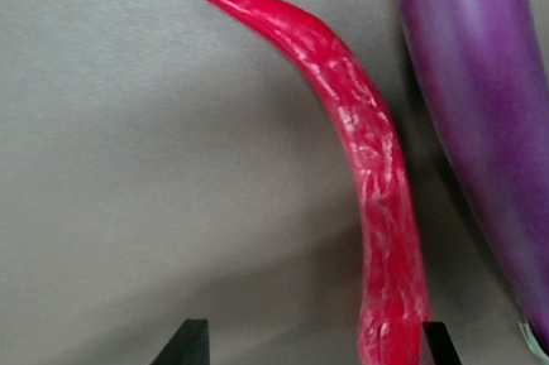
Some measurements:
If horizontal pixel positions are counted from the image's right edge, is the long glossy purple eggplant at (493, 114)'s value larger or smaller than the gripper's?
Smaller.
Reading the camera's view from left to right, is the gripper reached after the long glossy purple eggplant at (493, 114)?
No.
